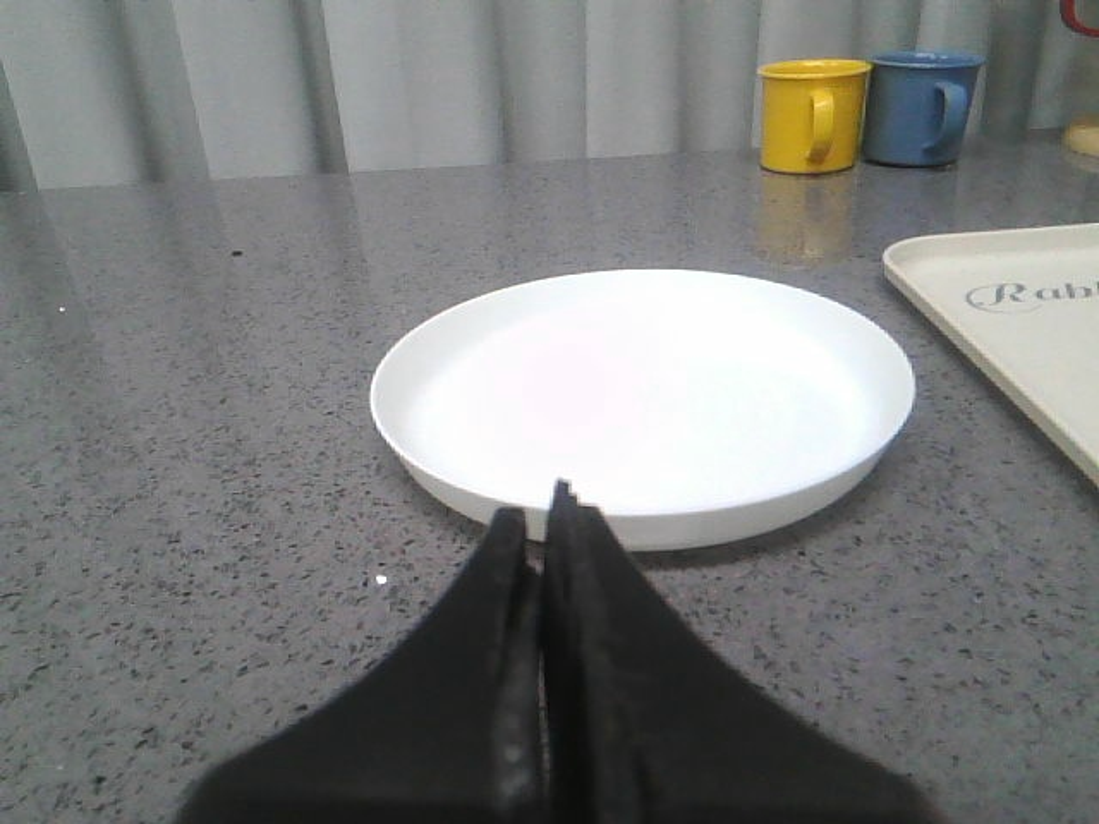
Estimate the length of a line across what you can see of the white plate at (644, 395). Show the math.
True size ≈ 16.8 cm
Opposite edges: (370, 410), (910, 410)
Apparent size = 910 - 370 = 540 px
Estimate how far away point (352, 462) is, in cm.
28.8
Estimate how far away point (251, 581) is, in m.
0.234
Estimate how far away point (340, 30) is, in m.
0.663
